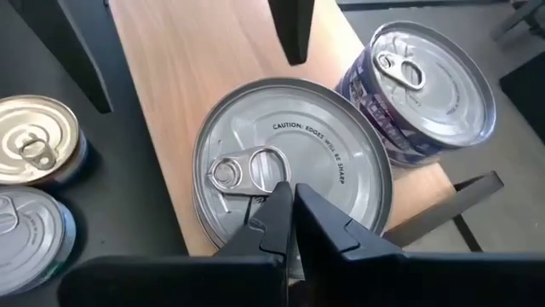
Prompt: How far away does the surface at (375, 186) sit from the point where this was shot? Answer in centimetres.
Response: 11.8 cm.

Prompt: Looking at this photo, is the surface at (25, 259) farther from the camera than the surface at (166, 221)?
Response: No.

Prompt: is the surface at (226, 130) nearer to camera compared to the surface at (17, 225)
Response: Yes.

